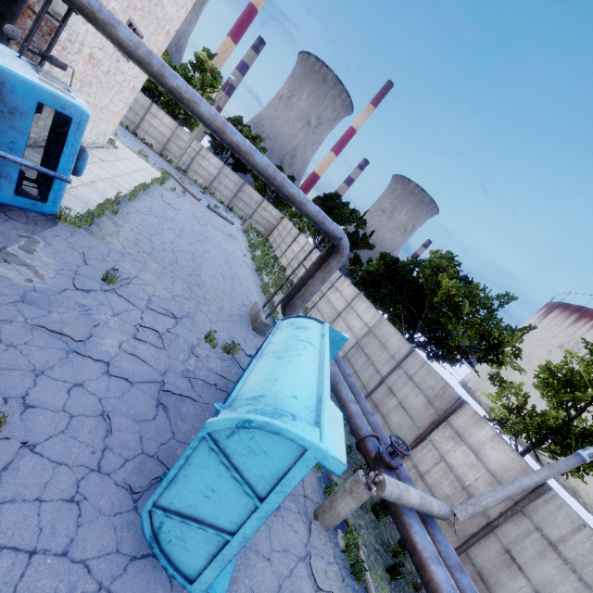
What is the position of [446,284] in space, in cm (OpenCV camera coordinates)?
(744, -58, 1473)

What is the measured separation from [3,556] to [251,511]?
8.42 ft

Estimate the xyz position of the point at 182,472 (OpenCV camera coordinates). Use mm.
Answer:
(-1418, 2176, 3674)

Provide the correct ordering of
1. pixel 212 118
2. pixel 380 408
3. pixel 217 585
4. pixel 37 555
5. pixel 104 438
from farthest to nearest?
pixel 380 408 > pixel 212 118 > pixel 104 438 > pixel 217 585 > pixel 37 555

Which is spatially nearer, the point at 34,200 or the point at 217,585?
the point at 217,585

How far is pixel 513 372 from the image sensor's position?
67062mm

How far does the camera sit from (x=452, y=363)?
1628 centimetres

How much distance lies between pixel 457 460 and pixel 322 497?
16.1 ft

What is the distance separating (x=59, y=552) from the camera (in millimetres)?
3393

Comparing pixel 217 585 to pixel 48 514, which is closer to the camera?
pixel 48 514

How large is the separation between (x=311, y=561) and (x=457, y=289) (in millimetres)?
14031

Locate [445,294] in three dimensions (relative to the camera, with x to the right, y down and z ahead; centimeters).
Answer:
(752, -12, 1499)

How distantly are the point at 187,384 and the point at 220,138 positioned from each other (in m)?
7.39

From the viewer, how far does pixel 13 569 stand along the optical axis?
3066mm

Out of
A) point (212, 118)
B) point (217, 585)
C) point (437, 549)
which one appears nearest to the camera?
point (217, 585)

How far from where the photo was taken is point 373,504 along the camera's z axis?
26.6 ft

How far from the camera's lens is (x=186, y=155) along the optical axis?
3253 cm

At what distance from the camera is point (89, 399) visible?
5055 millimetres

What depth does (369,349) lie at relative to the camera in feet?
47.6

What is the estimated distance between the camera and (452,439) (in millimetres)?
9727

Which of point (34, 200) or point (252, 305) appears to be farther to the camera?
point (252, 305)

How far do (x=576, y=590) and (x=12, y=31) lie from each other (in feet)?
61.0

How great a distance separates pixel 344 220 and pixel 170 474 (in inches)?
1221
